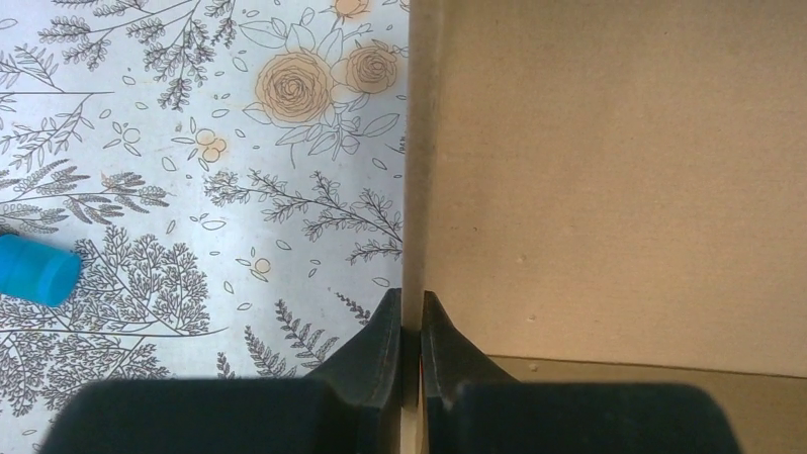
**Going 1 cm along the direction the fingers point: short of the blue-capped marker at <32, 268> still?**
yes

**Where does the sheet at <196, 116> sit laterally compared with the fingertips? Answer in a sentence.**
The left/right gap between the gripper fingers and the sheet at <196, 116> measures 4.4 in to the left.

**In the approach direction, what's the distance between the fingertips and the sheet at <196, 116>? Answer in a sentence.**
In the gripper's forward direction, the gap from the tips to the sheet at <196, 116> measures 4.3 in.

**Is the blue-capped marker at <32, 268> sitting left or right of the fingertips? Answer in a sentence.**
In this image, the blue-capped marker at <32, 268> sits on the gripper's left.

